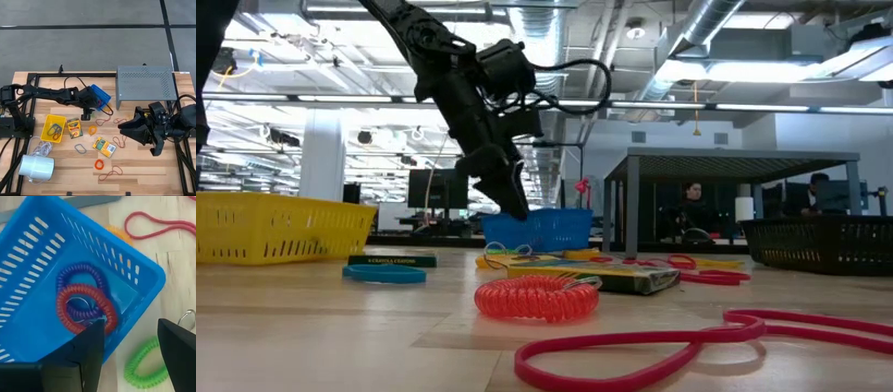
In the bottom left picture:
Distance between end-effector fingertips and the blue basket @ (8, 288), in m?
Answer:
Approximately 0.122 m.
